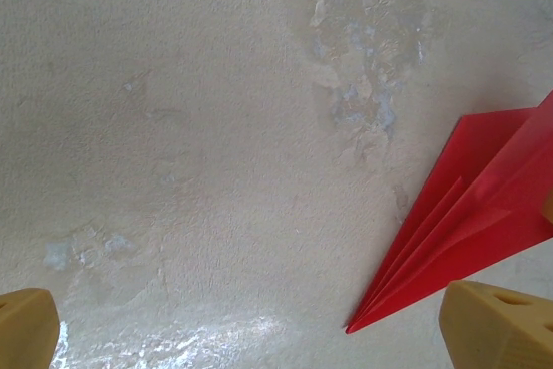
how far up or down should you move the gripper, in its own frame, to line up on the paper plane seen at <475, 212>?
2 inches down.

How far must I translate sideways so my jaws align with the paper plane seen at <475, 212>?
5 inches right.

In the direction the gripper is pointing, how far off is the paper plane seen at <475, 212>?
4 inches.

